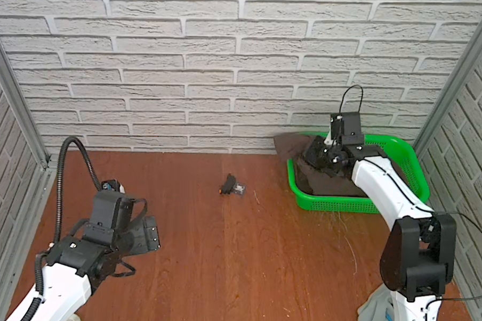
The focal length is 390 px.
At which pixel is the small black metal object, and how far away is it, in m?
(230, 186), 1.147 m
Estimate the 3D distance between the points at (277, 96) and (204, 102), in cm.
21.3
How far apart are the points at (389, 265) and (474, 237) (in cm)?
52.3
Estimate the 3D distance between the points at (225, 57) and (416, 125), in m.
0.633
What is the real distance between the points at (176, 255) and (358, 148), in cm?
53.0
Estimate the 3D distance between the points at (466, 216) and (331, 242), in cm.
47.5
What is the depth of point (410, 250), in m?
0.600
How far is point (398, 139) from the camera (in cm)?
117.6
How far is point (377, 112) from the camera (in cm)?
116.3
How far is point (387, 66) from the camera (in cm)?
104.5
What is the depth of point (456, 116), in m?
1.079
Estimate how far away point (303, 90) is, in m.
1.103
